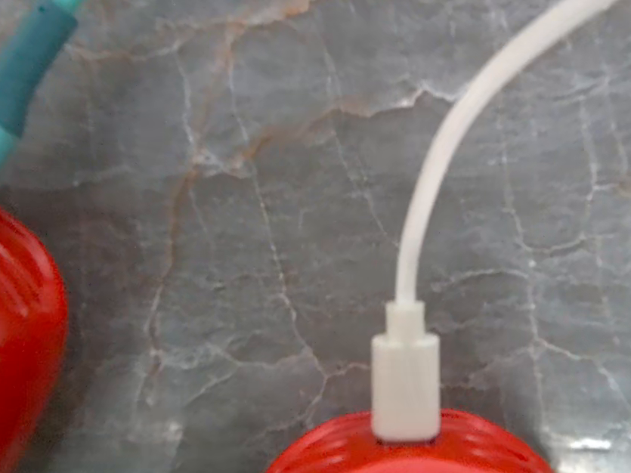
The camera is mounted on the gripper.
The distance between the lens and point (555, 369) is 9 centimetres.
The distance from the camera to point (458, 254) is 9 centimetres.
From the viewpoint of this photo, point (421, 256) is 9 centimetres away.
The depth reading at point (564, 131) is 9 centimetres.
